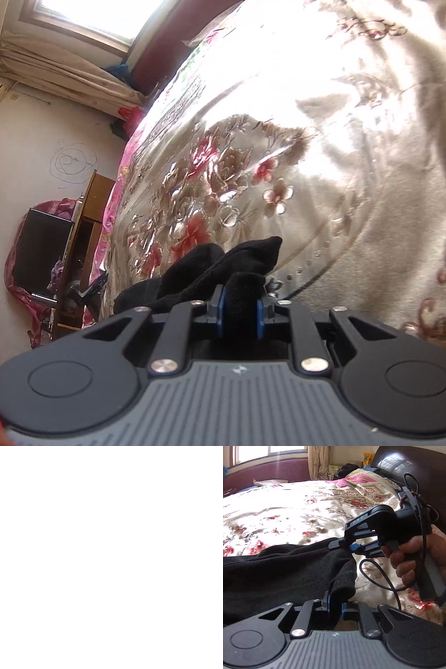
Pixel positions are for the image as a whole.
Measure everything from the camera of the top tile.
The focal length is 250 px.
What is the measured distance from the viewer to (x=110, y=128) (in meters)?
2.438

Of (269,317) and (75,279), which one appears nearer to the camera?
(269,317)

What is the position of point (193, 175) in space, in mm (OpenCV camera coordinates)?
(-49, -81, 428)

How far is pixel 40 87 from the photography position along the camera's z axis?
186.6 centimetres

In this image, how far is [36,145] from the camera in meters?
1.864

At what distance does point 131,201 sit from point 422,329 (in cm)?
73.6

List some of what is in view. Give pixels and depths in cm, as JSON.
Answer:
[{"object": "bedspread", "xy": [379, 171], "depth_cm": 15.7}, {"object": "wooden cabinet", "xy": [81, 240], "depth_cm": 154.8}, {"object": "dark screen", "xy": [40, 247], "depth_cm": 155.4}, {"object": "black pants", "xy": [243, 254], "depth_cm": 15.5}]

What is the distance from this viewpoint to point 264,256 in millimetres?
157

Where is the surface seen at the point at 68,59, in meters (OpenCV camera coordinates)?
(-1.520, -1.575, 1.747)

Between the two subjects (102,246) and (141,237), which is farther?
(102,246)

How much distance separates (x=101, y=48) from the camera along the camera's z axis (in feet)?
5.930

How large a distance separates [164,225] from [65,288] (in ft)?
4.334

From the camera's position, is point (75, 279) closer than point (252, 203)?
No

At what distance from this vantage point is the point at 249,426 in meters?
0.037

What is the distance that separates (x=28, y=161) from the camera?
177.8cm

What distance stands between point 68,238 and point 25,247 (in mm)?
368

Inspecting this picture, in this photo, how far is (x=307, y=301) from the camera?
0.179m

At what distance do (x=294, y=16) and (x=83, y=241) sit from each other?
168.6 cm
